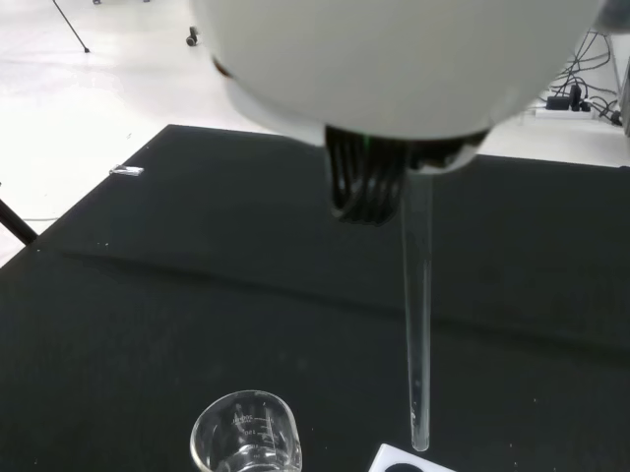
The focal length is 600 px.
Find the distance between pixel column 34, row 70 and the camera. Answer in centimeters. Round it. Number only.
314
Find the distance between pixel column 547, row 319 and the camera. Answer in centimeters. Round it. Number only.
58
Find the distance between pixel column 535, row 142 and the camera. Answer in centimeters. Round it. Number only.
224
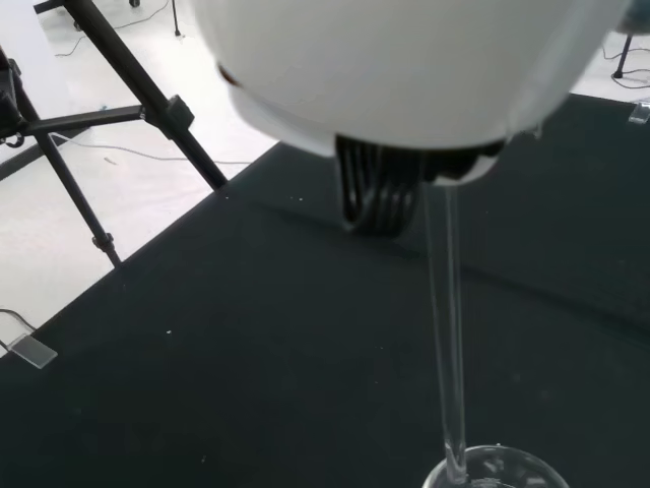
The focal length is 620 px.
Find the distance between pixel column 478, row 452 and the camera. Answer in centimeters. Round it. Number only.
29
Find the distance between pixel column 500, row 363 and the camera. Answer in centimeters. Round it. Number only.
45
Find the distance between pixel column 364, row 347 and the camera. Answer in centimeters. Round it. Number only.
47
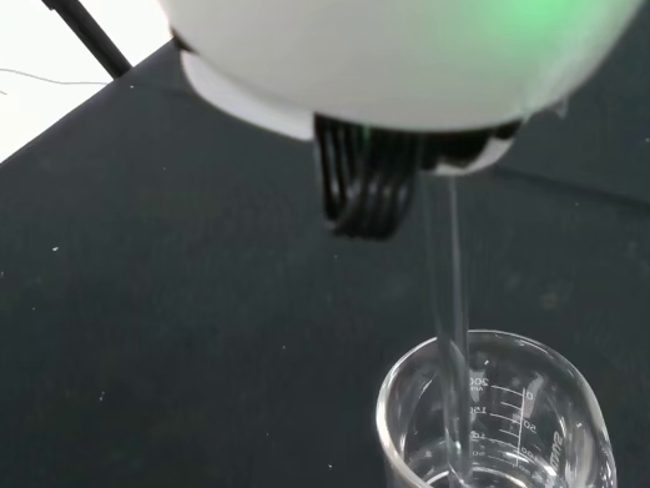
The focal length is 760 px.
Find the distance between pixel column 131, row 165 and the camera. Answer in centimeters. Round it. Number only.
53
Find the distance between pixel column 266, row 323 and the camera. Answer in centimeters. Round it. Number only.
41
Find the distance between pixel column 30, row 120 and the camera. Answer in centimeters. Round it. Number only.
200
